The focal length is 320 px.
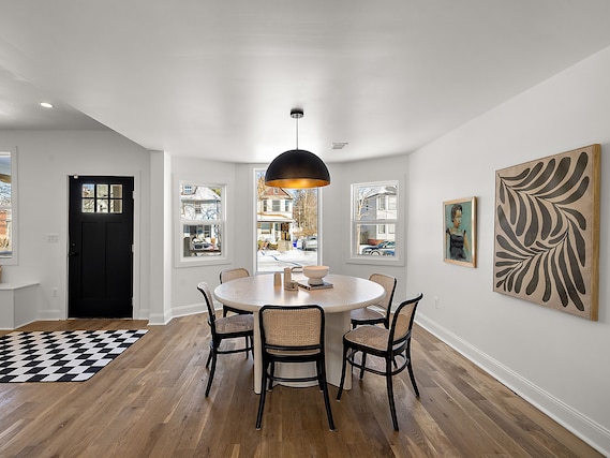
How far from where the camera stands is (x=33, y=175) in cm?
450

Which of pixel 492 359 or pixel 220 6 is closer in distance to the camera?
pixel 220 6

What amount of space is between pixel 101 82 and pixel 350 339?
2667 mm

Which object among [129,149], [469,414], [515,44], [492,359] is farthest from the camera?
[129,149]

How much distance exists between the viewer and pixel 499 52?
79.9 inches

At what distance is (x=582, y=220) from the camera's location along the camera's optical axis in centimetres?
214

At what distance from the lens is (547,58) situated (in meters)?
2.14

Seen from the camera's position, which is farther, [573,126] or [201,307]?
[201,307]

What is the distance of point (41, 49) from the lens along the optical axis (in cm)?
185

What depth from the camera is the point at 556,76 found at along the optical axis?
238cm

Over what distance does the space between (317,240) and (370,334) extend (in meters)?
3.11

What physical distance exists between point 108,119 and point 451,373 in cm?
408

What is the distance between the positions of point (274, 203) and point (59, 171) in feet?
10.6

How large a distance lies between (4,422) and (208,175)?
3722 mm

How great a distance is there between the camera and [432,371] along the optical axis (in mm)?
3078

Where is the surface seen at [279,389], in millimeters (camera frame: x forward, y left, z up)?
(2699, 220, -1345)

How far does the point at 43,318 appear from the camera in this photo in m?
4.54

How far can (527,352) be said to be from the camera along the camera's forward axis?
8.66 ft

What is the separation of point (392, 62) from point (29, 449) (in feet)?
10.9

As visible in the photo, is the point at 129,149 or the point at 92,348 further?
the point at 129,149

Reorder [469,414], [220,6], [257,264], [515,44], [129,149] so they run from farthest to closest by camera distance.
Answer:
[257,264] → [129,149] → [469,414] → [515,44] → [220,6]

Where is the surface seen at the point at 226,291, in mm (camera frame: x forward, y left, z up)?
(2778, 683, -540)

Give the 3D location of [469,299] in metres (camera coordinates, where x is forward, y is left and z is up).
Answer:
(3.44, -1.69, -0.74)
